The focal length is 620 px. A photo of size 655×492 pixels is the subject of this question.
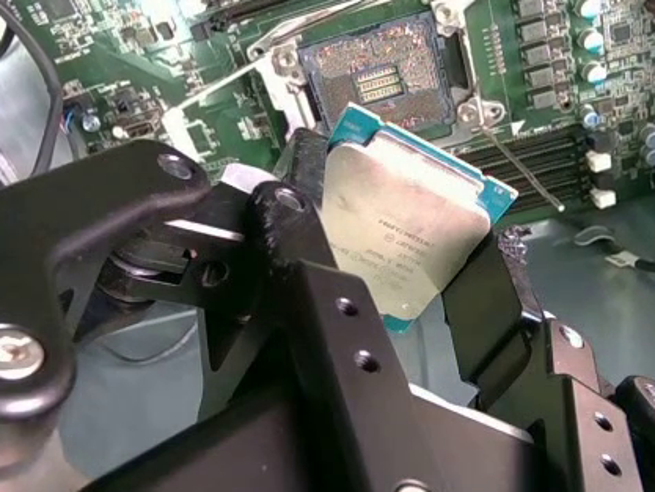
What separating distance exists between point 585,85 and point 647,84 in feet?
0.09

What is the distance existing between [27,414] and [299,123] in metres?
0.23

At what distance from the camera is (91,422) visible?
29.5 centimetres

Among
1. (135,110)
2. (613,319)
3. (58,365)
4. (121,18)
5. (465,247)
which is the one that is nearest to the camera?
(58,365)

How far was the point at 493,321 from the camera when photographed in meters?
0.13

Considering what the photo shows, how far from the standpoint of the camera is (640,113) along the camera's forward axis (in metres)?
0.28

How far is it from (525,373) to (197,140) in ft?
0.73

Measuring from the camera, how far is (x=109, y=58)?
0.28 metres

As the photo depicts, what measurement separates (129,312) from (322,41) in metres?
0.19

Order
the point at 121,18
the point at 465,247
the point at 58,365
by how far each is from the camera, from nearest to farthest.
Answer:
the point at 58,365 < the point at 465,247 < the point at 121,18

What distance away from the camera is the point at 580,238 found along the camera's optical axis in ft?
0.96

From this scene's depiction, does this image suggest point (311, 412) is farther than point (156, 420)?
No

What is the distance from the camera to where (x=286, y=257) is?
100 mm

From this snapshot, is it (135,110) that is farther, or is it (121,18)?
(135,110)

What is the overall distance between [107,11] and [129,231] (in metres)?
0.21

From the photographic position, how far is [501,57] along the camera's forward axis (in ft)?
0.87

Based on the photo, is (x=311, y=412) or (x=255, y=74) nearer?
(x=311, y=412)

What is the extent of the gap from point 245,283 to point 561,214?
0.23 metres

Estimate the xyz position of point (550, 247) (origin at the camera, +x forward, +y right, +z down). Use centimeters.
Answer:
(29.9, 10.9, 0.1)

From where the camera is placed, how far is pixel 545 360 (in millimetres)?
108

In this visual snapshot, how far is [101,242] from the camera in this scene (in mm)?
86

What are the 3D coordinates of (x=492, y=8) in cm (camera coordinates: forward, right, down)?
(25.5, 6.9, -9.9)

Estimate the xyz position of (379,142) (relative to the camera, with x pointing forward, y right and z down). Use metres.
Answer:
(0.140, 0.012, -0.023)
